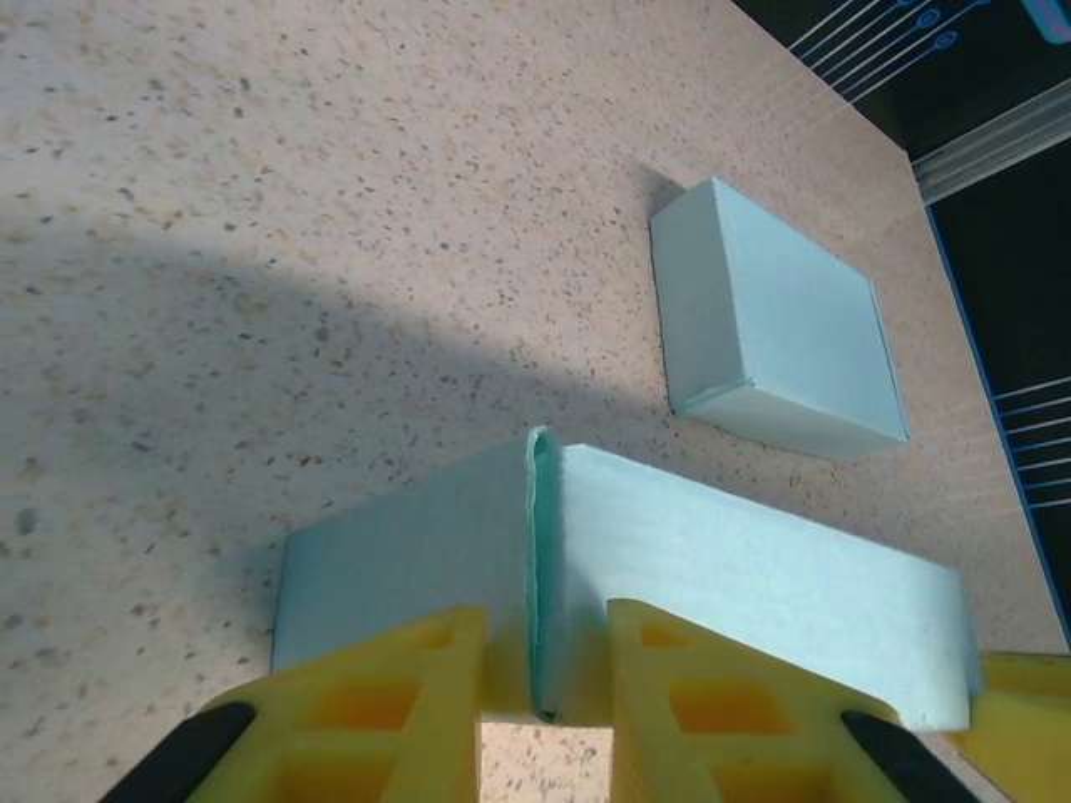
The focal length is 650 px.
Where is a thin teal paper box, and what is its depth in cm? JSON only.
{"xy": [775, 347], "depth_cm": 28.4}
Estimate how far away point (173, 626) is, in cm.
14.7
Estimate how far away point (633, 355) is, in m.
0.29
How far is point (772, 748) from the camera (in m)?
0.06
